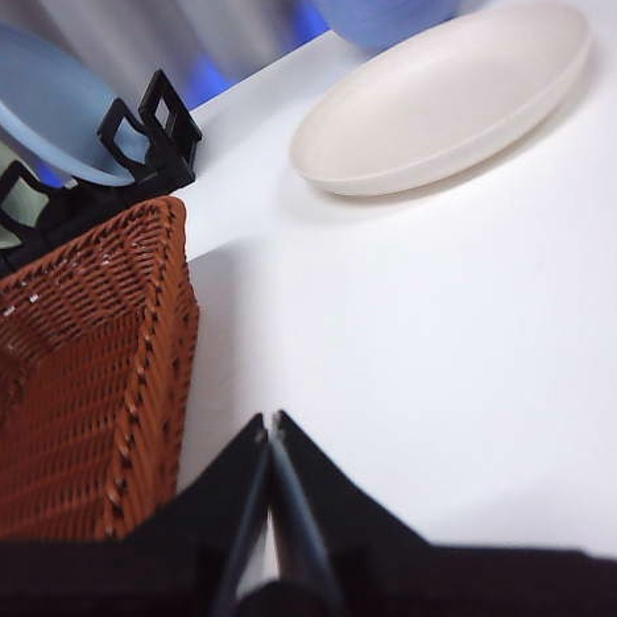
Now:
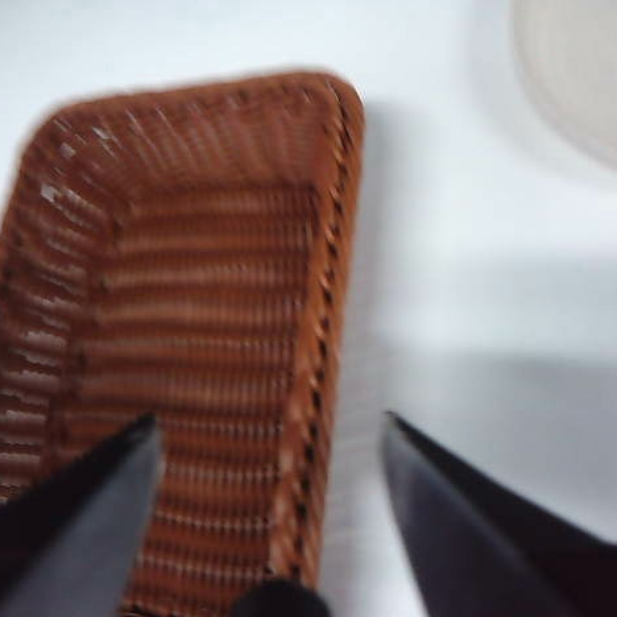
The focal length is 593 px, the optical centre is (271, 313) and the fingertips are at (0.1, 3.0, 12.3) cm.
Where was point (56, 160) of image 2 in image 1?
out of view
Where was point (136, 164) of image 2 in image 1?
[34, 327]
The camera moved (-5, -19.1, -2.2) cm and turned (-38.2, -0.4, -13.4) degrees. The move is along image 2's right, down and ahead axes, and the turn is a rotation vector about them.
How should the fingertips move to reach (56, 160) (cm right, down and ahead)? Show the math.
Same point in image 1: out of view, so can't triangulate
Estimated depth: about 33.4 cm
Right of the camera = (x - centre x) * depth / focal length = (56 - 271) * 33.4 / 593 = -12.1 cm
Down from the camera = (y - centre y) * depth / focal length = (160 - 313) * 33.4 / 593 = -8.6 cm
Offset = (right, down, depth) - fingertips = (-12.1, -8.6, 33.4) - (0.1, 3.0, 12.3) = (-12.2, -11.6, 21.1) cm
Would closing now pinch that exact spot? no
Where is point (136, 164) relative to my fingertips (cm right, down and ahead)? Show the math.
Same point in image 1: (34, 327)
Lens distortion: small
Corrected for the turn = (34, 327) rotated by (38.2, 0.4, 13.4) degrees = (31, -208)
Parallax in y = -208 - 164 = -372 px
Pixels from centre = -208 - 313 = -521 px
Depth = (focal length * move down - pixels from centre * move ahead) / parallax = (593 * (-19.1) - (-521) * (-2.2)) / (-372) = (-11326.3 - 1146.2) / (-372) = -12472.5 / (-372) = 33.5 cm
Right of the camera = (x - centre x) * depth / focal length = (136 - 271) * 33.5 / 593 = -7.6 cm
Down from the camera = (y - centre y) * depth / focal length = (164 - 313) * 33.5 / 593 = -8.4 cm
Offset = (right, down, depth) - fingertips = (-7.6, -8.4, 33.5) - (0.1, 3.0, 12.3) = (-7.7, -11.4, 21.2) cm
Would closing now pinch that exact spot? no
